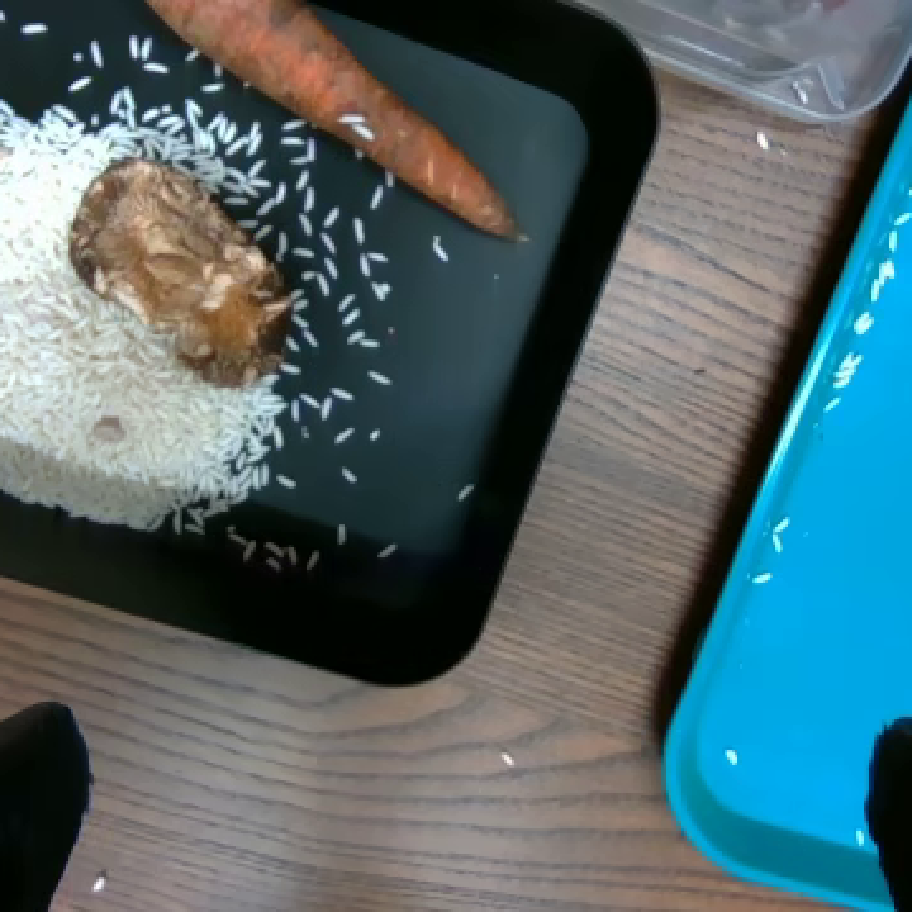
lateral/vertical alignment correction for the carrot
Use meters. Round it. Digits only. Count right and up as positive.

-0.06, +0.08

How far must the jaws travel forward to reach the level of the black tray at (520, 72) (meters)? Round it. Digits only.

0.19

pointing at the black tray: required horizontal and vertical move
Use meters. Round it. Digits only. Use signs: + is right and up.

+0.01, +0.07

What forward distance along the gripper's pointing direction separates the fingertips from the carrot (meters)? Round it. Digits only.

0.17

